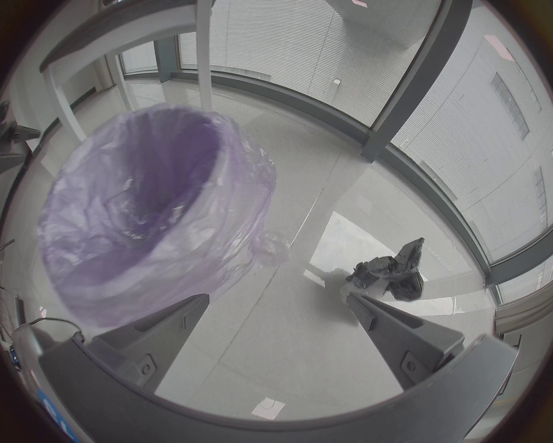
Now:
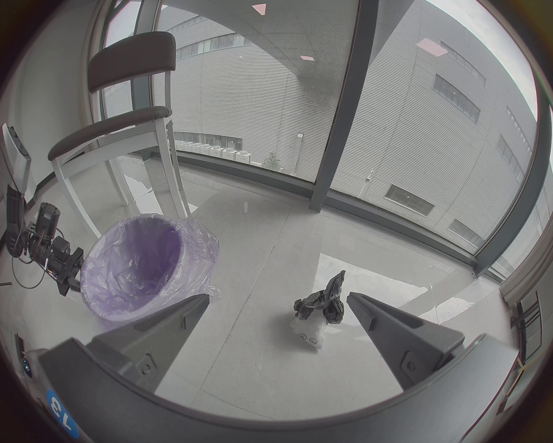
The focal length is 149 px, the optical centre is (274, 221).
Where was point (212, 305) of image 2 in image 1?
[245, 254]
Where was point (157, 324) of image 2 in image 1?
on the gripper
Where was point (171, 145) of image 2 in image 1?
[203, 49]
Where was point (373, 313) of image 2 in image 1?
on the gripper
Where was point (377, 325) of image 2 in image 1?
on the gripper
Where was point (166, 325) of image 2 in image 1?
on the gripper
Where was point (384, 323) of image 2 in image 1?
on the gripper
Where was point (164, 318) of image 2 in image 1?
on the gripper
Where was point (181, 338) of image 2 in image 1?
on the gripper
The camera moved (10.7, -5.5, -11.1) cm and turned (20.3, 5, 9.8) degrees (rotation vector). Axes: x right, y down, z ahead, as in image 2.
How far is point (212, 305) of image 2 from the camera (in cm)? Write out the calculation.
Match in image 1: (245, 254)
Lens distortion: too large to triangulate
Depth ≈ 38.1 cm
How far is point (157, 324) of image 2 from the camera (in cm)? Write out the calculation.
Match in image 1: it moves with the camera, so can't triangulate
Depth ≈ 4.6 cm
